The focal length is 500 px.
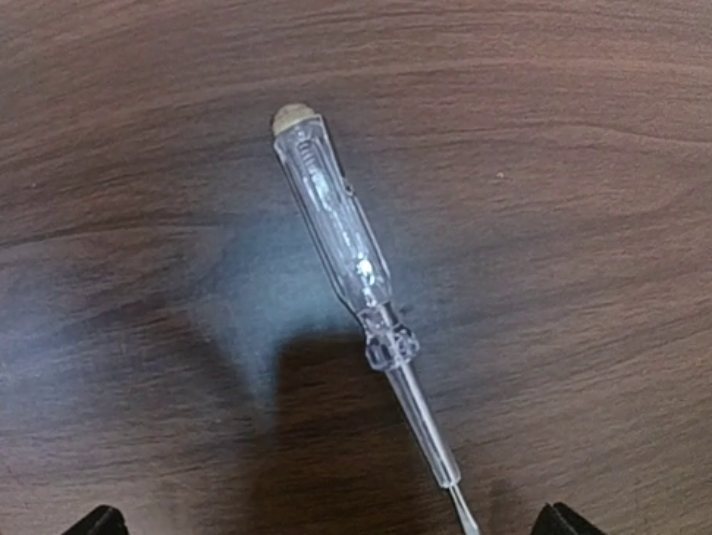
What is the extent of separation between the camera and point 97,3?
5.78 inches

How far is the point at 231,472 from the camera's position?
125mm

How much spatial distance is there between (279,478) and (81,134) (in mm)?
120

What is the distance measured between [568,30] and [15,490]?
241mm

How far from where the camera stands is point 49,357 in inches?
4.96

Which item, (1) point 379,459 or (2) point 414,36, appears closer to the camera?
(1) point 379,459

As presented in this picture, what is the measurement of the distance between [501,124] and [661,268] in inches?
2.75

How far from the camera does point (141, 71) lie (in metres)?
0.143

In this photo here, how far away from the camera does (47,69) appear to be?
141 millimetres

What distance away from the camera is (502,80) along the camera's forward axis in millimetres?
149

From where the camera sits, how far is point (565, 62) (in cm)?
15.2

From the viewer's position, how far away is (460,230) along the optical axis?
13.9 centimetres

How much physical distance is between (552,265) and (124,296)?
0.124 meters

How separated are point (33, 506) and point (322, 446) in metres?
0.093

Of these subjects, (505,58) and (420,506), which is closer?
(420,506)

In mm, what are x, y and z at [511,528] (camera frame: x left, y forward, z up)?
(-46, 126, -75)

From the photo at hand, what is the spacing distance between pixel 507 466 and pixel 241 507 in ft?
0.246

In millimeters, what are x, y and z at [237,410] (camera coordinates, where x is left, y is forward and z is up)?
(32, 127, -38)

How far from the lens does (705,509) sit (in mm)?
129

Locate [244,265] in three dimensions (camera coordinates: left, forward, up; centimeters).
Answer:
(3.0, 13.4, 0.1)

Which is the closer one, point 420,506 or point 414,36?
point 420,506
